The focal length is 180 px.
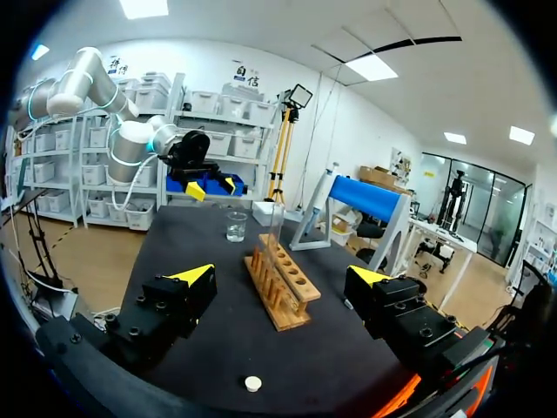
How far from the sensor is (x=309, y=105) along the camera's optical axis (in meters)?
2.59

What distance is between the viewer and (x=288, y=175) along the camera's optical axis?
9.179 feet

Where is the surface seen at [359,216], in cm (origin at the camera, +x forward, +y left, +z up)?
(312.2, -139.0, -23.2)

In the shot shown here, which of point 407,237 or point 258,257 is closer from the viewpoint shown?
point 258,257

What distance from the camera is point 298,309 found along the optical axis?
0.30 meters

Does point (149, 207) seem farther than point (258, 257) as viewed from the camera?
Yes

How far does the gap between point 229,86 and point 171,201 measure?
65.61 inches

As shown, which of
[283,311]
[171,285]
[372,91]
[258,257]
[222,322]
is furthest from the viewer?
[372,91]

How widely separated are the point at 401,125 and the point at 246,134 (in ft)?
13.82

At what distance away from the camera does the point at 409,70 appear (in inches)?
59.21

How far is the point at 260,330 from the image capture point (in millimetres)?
271

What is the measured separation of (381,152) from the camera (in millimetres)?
3620

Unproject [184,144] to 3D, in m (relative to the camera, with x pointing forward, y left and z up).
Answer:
(0.354, 0.219, 0.133)

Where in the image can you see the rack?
(284, 284)

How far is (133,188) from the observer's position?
4.909ft

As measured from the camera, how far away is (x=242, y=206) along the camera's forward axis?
8.253 feet

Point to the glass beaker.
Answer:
[236,226]

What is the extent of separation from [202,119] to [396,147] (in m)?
4.31

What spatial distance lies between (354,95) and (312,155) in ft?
5.21
